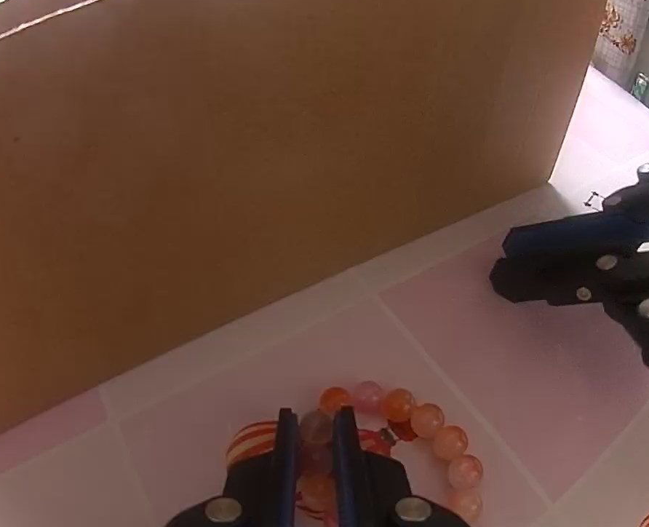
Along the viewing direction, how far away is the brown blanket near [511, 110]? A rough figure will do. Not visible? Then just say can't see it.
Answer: can't see it
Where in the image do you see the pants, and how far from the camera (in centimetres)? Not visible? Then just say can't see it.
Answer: can't see it
